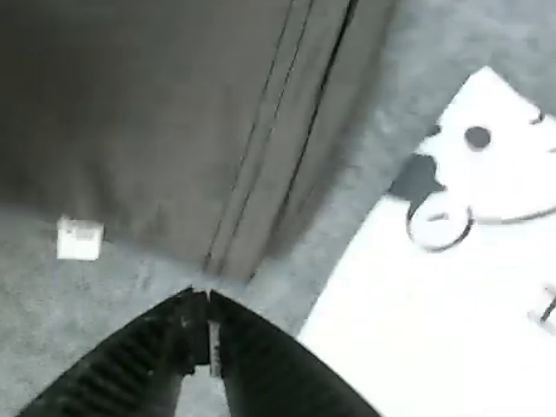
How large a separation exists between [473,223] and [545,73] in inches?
2.47

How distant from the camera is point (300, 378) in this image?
10.4cm

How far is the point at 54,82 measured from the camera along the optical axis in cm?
20.7

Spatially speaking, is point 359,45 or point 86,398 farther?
point 359,45

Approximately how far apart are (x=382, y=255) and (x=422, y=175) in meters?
0.035

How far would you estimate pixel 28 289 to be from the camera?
0.229 meters

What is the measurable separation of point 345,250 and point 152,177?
8.6 cm

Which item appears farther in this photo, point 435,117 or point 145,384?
point 435,117

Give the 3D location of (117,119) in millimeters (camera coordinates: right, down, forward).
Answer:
(-62, -35, 212)

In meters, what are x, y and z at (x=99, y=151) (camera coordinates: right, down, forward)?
(-0.071, -0.023, 0.215)

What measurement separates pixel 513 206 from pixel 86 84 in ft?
0.561

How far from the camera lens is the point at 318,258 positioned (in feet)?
0.771

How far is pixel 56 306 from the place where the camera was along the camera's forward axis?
233 mm

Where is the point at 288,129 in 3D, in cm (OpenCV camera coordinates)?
(0.4, -3.1, 21.7)

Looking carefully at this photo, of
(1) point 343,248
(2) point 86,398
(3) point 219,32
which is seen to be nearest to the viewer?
(2) point 86,398

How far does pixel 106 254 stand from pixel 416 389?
146mm

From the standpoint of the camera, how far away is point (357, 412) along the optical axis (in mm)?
94

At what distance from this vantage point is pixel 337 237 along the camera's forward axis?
0.233 metres

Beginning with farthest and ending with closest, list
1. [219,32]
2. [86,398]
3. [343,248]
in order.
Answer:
[343,248] > [219,32] > [86,398]

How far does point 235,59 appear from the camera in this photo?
20.8cm

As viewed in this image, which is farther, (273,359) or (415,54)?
(415,54)

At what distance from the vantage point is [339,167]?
0.734 ft
